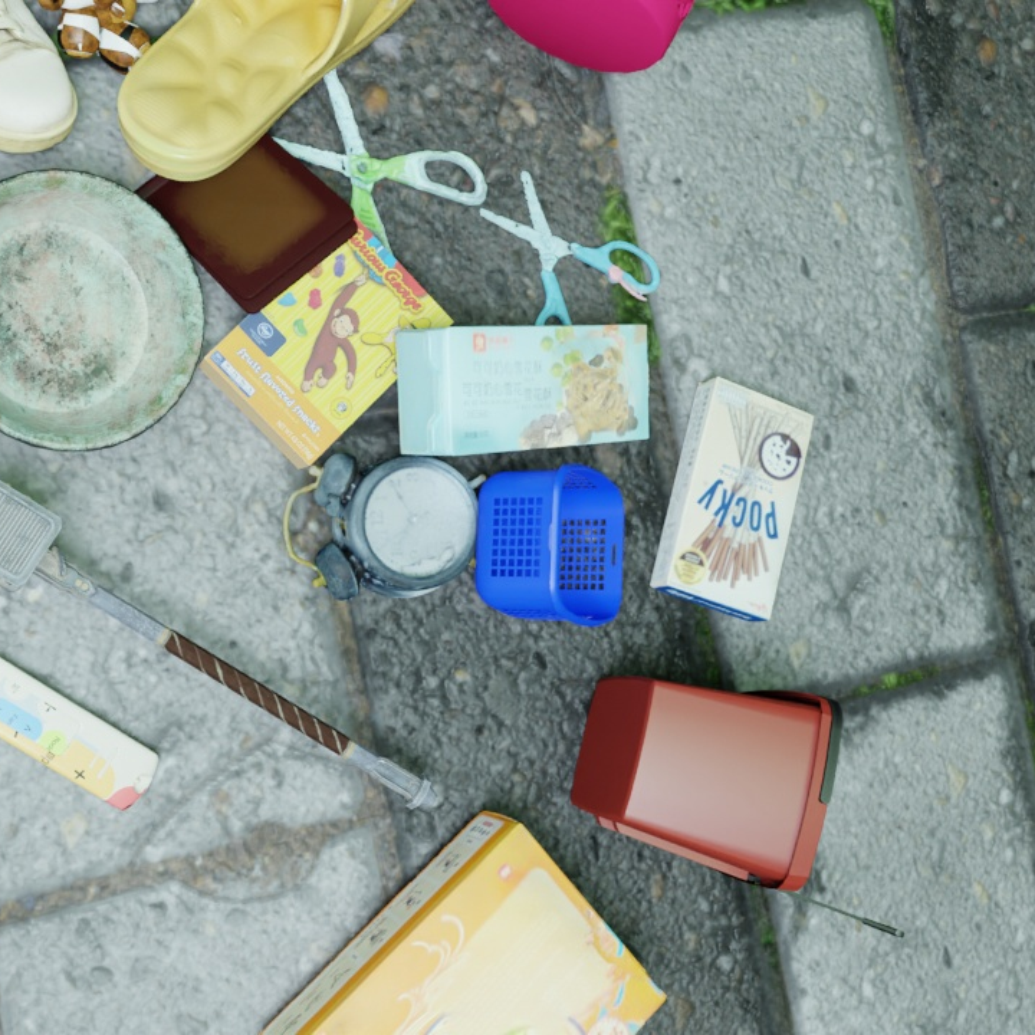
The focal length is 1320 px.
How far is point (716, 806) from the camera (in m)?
0.752
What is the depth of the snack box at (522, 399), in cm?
81.1
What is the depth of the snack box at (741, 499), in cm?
89.7
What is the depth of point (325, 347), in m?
0.785
